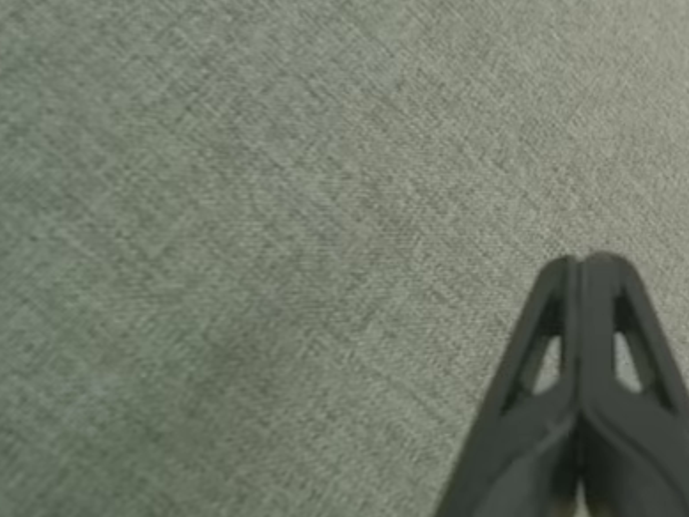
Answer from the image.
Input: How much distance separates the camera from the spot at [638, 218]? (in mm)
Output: about 203 mm
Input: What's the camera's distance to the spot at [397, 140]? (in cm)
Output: about 17 cm
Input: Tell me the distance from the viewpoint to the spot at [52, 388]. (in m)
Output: about 0.12 m
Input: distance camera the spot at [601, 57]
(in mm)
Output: about 223 mm
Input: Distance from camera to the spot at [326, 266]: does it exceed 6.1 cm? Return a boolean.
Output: true
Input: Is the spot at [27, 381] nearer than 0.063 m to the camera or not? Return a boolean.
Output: false
